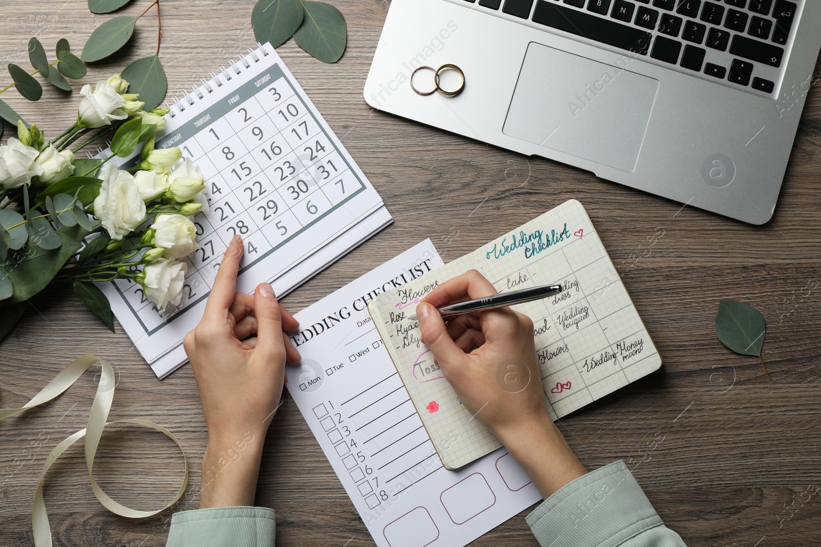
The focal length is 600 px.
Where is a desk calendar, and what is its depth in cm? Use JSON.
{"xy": [254, 197], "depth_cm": 48.7}
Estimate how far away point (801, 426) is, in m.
0.48
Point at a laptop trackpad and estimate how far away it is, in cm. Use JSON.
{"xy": [581, 106], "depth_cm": 47.0}
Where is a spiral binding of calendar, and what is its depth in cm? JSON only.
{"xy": [215, 80], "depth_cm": 48.9}
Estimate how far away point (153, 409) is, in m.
0.48
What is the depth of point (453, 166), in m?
0.49
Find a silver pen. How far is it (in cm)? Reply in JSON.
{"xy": [497, 301], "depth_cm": 42.9}
